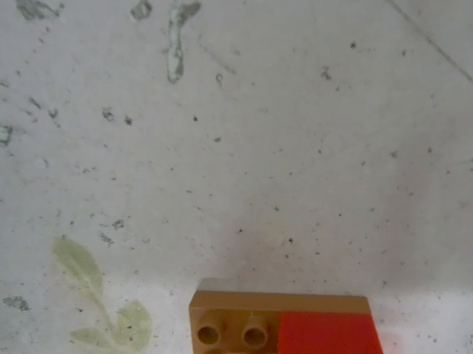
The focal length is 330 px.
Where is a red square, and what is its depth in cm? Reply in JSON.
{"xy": [319, 337], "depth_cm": 10.5}
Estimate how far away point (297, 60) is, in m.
0.10
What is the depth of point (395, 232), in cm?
11.3
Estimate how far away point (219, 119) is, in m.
0.10
